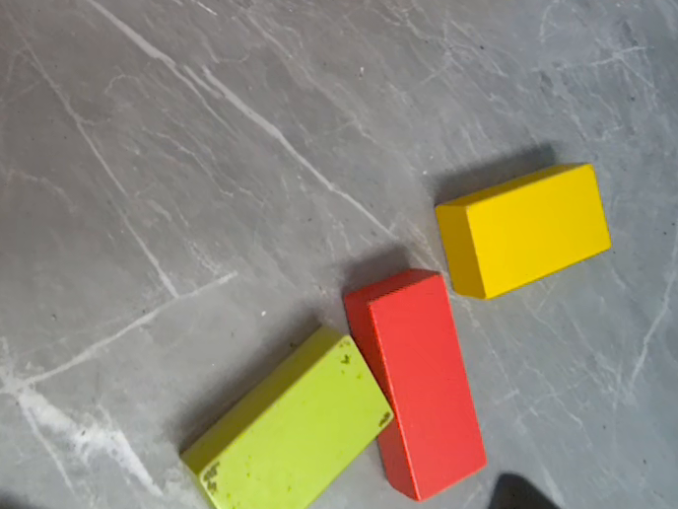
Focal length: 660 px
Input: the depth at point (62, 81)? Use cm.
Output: 17.5 centimetres
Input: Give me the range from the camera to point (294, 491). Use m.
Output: 0.208 metres
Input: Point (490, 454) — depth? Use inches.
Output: 10.6 inches
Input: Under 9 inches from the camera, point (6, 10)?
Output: Yes
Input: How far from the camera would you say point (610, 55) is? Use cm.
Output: 29.8 centimetres
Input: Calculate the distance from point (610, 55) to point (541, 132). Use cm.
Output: 4.9 centimetres
